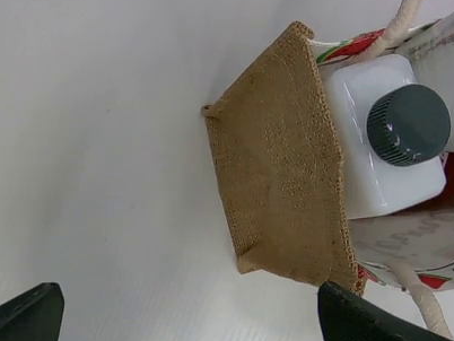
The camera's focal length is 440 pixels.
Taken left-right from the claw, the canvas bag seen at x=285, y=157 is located 0.059 meters to the right.
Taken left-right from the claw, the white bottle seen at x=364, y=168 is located 0.087 meters to the right.
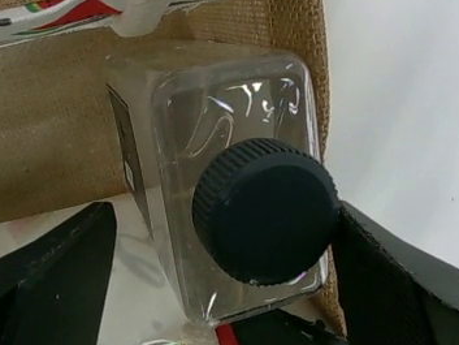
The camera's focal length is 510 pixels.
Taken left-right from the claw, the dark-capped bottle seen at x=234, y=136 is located 0.004 meters to the right.
